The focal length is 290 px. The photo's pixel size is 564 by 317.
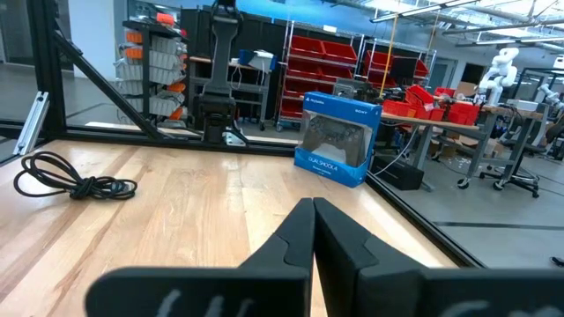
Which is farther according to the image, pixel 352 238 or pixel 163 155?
pixel 163 155

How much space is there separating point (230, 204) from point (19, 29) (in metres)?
5.180

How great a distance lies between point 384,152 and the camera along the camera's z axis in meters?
3.189

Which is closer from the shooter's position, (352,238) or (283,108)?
(352,238)

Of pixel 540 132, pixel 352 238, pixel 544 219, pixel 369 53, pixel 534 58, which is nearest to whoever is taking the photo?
pixel 352 238

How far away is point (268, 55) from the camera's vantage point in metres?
3.040

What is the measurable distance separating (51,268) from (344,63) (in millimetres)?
3782

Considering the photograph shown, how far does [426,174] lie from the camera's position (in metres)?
3.016

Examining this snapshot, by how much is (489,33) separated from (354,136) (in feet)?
17.758

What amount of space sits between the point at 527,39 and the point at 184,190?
19.165 feet

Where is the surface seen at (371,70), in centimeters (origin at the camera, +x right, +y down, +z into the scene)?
(116.2, -117.2, 379.5)

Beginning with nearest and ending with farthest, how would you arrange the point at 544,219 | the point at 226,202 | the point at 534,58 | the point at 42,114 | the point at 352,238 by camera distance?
1. the point at 352,238
2. the point at 226,202
3. the point at 42,114
4. the point at 544,219
5. the point at 534,58

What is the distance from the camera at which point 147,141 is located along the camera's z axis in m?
0.673

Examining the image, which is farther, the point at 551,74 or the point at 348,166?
the point at 551,74

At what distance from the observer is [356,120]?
0.583m

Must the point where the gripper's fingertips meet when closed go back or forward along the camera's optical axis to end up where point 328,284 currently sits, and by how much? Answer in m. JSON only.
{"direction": "back", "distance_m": 0.028}

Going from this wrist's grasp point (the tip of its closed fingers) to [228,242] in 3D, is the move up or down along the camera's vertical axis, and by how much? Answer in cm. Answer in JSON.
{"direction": "down", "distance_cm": 9.3}

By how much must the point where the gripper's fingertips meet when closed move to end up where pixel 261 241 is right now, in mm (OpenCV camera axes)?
(-42, 95, 284)

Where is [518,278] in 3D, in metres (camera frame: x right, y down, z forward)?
(0.029, 0.015, 0.035)

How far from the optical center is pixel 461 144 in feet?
10.672

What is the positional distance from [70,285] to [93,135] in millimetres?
467

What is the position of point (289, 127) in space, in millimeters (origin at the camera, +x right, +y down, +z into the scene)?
(69, -397, 3582)

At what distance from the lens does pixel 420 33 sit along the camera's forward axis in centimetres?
471.6

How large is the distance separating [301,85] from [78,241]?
3.453 m

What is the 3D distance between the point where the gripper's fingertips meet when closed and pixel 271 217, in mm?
357

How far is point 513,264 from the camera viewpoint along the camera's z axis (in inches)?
64.38

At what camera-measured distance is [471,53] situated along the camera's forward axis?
4680mm
